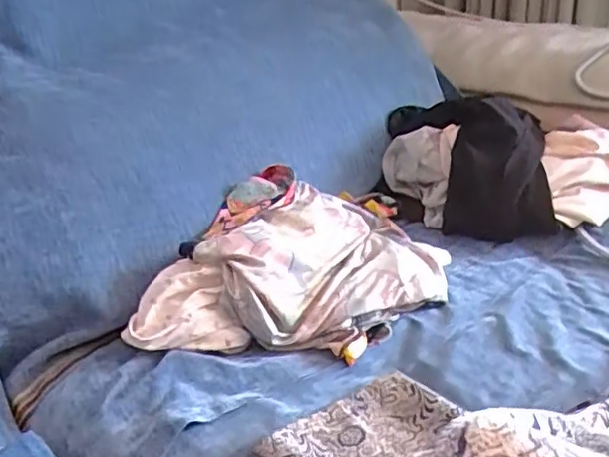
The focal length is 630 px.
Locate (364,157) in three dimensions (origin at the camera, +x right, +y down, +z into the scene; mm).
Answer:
(81, -96, 844)

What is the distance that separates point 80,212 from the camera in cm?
60.8

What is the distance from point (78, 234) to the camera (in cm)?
59.7

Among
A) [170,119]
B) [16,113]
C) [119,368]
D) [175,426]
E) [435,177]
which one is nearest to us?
[175,426]

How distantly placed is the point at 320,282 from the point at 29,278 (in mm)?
266

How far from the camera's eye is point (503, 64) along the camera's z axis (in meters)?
1.048

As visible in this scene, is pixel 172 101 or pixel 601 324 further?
pixel 172 101

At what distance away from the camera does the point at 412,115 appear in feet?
2.948

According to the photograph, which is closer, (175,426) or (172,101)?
(175,426)

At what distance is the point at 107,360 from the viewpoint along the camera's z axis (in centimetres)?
57.2

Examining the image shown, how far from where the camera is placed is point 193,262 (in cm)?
58.8

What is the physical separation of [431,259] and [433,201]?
0.440ft

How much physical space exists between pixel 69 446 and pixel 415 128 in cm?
56.8

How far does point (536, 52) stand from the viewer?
1.002m

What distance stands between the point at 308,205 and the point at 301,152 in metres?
0.108

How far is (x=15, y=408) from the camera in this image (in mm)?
568

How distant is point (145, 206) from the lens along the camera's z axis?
62.9cm

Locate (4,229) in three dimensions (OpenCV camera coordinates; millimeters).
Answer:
(-275, 1, 588)

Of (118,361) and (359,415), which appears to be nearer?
(359,415)

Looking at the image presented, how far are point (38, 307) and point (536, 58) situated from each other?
2.659 ft

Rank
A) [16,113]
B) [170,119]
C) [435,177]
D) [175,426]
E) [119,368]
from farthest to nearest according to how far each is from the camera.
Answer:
[435,177] > [170,119] > [16,113] > [119,368] > [175,426]

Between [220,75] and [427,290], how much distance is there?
38.1 cm

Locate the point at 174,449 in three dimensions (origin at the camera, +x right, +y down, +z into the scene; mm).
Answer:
(-98, 168, 482)
